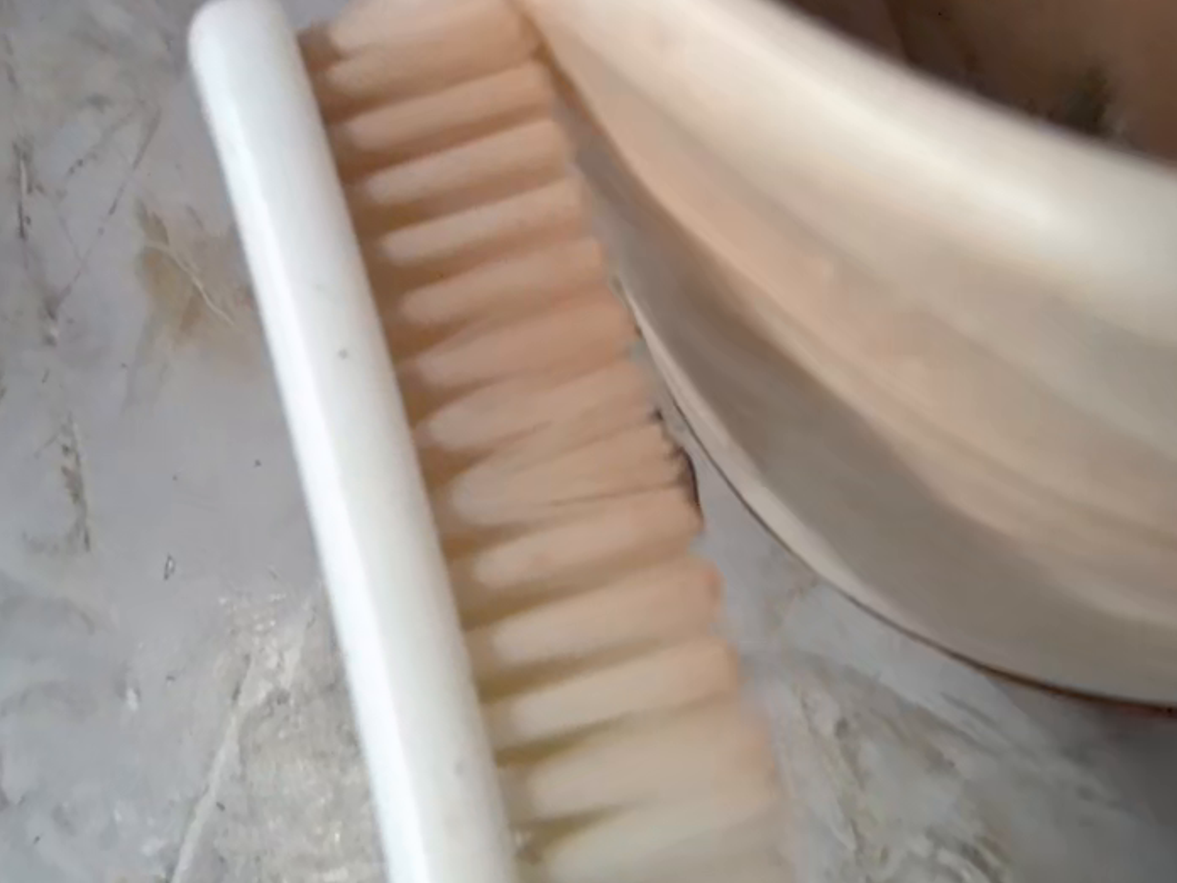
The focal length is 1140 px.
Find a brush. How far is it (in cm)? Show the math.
Pixel: (570, 772)
Edge pixels: (360, 748), (740, 693)
Span in the image = sqrt((740 - 360)^2 + (748 - 693)^2) = 384 px
Actual span ≈ 3.1 cm
Distance from the camera = focal length * actual span / span in the image = 1140 * 3.1 / 384 = 9.2 cm
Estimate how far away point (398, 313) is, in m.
0.098
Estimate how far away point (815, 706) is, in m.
0.229
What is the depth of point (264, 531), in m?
0.279
